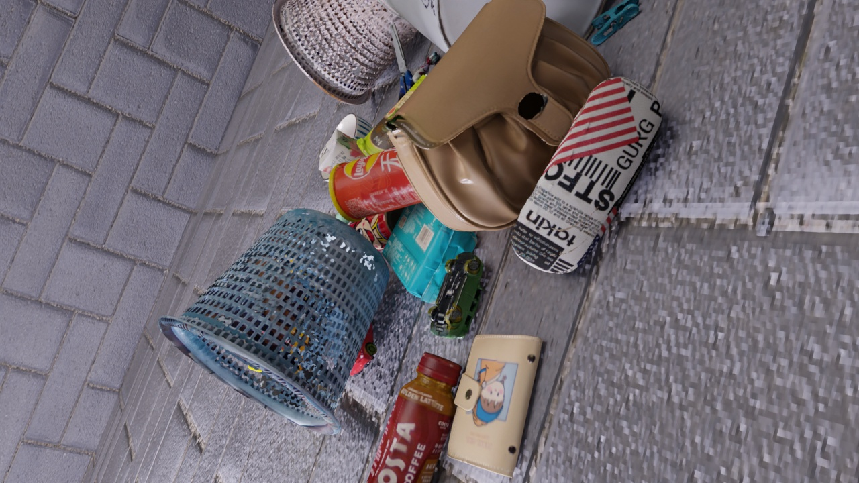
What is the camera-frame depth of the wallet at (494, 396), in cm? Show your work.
Edge pixels: (507, 334), (478, 467)
True size across the view ~ 11.9 cm
Size in the image = sqrt((507 - 478)**2 + (467 - 334)**2) = 136 px
Focal length ~ 620 px
Depth = focal length * true size / size in the image = 620 * 11.9 / 136 = 54.2 cm
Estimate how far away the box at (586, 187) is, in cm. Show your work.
Edge pixels: (641, 86), (536, 269)
True size across the view ~ 17.5 cm
Size in the image = sqrt((641 - 536)**2 + (269 - 86)**2) = 211 px
Depth = focal length * true size / size in the image = 620 * 17.5 / 211 = 51.4 cm
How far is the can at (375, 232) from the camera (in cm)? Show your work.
Edge pixels: (402, 209), (372, 244)
True size across the view ~ 6.2 cm
Size in the image = sqrt((402 - 372)**2 + (244 - 209)**2) = 46 px
Depth = focal length * true size / size in the image = 620 * 6.2 / 46 = 83.6 cm
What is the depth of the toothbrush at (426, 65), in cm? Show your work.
Edge pixels: (438, 53), (413, 79)
True size across the view ~ 5.2 cm
Size in the image = sqrt((438 - 413)**2 + (79 - 53)**2) = 36 px
Depth = focal length * true size / size in the image = 620 * 5.2 / 36 = 89.6 cm
